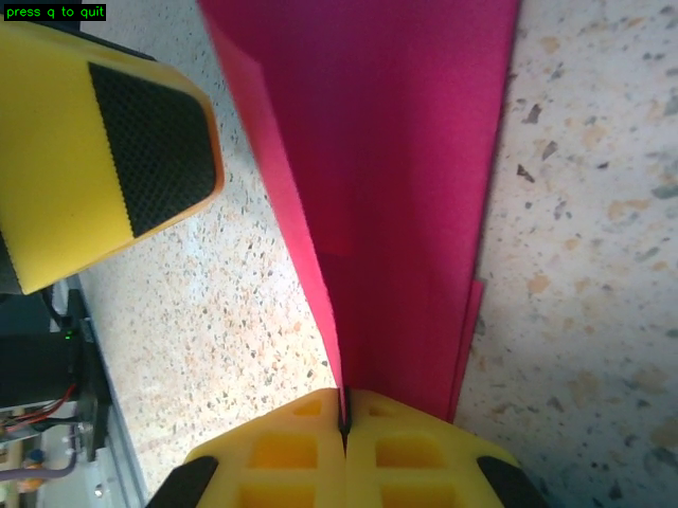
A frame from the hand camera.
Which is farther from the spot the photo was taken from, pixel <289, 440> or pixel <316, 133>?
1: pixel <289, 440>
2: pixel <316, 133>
2
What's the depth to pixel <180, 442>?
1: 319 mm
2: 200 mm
2
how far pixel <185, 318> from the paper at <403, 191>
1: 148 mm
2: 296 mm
1
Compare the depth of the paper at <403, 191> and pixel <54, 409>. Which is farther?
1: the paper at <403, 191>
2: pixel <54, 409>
2
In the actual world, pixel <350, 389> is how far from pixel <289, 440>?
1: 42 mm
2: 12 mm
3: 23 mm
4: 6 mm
3
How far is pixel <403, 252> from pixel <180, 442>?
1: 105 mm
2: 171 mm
2
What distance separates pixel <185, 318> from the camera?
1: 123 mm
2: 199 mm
2
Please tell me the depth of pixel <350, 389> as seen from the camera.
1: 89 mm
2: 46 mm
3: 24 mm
1
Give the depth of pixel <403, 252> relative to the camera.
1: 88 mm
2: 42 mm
1
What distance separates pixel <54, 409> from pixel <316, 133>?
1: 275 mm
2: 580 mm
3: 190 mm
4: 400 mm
4
